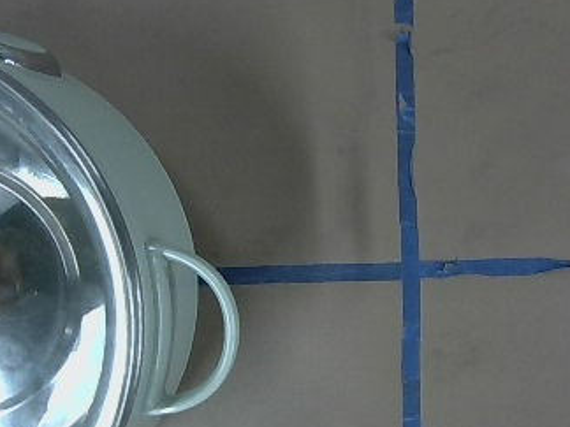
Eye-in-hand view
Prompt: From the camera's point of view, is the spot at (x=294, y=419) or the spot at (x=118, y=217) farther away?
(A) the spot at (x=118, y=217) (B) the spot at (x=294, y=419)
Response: (B) the spot at (x=294, y=419)

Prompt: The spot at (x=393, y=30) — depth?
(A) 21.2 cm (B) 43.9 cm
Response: (B) 43.9 cm

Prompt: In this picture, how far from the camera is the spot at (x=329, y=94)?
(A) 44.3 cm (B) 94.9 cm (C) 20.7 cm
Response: (A) 44.3 cm

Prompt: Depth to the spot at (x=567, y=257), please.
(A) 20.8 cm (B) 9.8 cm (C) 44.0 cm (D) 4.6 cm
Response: (C) 44.0 cm

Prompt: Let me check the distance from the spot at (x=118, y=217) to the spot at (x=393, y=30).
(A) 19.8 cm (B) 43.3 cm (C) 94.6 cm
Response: (A) 19.8 cm

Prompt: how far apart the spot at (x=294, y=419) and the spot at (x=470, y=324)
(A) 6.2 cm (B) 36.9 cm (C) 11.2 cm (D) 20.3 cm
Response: (C) 11.2 cm

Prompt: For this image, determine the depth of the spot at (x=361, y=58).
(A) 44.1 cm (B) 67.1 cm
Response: (A) 44.1 cm

